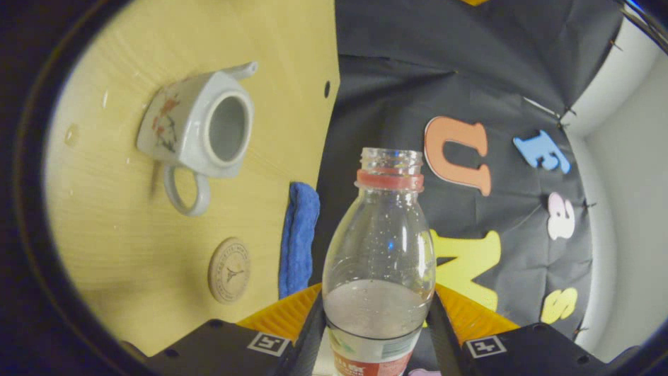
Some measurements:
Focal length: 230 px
When the surface at (468,254) and the surface at (496,120) are compared by camera distance, the farther is the surface at (496,120).
In camera coordinates, the surface at (311,332) has a depth of 8.9 cm.
Of the surface at (235,129) and the surface at (378,132), the one farther from the camera is the surface at (378,132).
